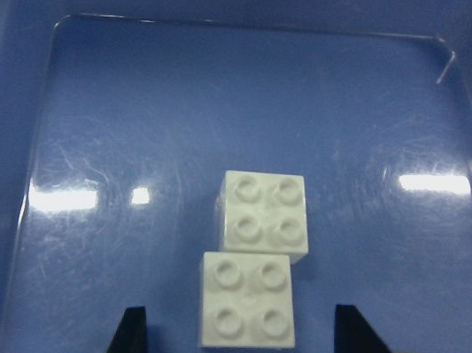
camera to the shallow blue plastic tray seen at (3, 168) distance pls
16.3 cm
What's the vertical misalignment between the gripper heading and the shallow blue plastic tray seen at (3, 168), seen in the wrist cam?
up: 6.0 cm
